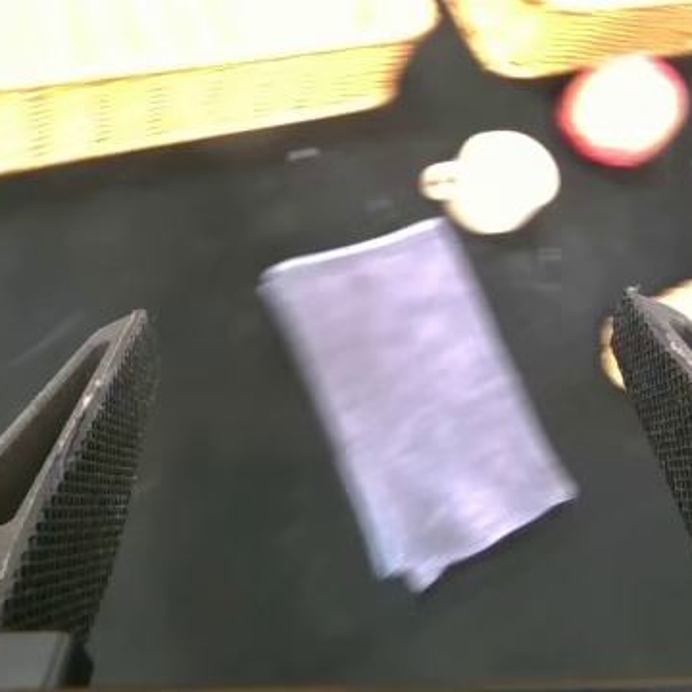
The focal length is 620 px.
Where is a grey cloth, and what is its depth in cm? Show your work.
Pixel: (454, 473)
Opposite edges: (343, 249), (483, 546)
Size in pixels = √((483 - 343)² + (546 - 249)²) = 328 px
Real size ≈ 17.7 cm
Distance from the camera = focal length × real size / size in pixels = 620 × 17.7 / 328 = 33.5 cm
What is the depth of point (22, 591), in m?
0.070
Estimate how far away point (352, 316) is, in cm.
34.4
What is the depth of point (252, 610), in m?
0.281
